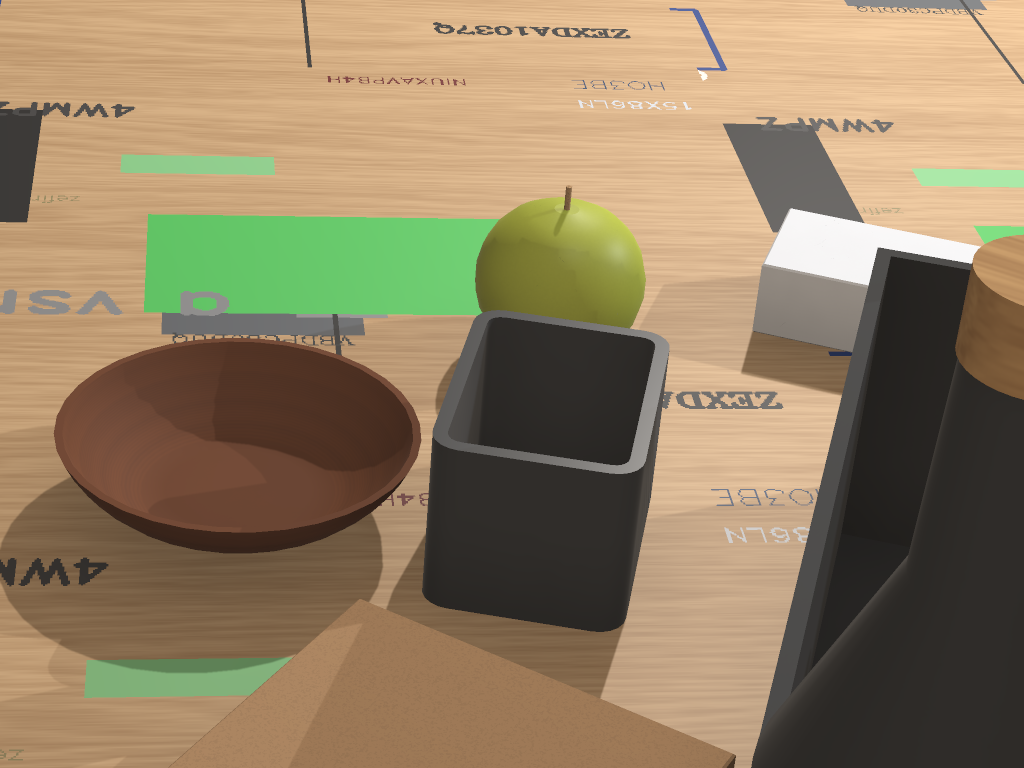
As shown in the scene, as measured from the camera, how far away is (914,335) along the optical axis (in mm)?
805

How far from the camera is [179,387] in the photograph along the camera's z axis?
878 mm

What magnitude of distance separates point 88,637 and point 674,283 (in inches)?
13.96

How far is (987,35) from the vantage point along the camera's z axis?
4.291 feet

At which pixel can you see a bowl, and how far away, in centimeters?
(237, 443), 87.2 centimeters

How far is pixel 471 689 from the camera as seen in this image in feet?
2.33

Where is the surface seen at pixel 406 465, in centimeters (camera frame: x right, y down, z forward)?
(-3.8, 2.9, 81.9)

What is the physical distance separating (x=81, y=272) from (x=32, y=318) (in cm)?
4.5

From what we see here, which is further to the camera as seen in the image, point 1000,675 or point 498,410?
point 498,410

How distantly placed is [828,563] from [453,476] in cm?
13.0

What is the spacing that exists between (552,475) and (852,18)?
0.63 meters

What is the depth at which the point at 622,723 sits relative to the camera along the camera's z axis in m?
0.70

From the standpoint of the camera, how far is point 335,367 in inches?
34.65

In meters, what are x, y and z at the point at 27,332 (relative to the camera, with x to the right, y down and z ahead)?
(-0.200, -0.021, 0.940)

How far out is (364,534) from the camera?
0.83m

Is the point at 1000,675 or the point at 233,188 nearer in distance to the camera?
the point at 1000,675

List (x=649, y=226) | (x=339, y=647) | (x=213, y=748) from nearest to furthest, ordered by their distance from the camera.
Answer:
1. (x=213, y=748)
2. (x=339, y=647)
3. (x=649, y=226)

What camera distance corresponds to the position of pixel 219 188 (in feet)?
3.50
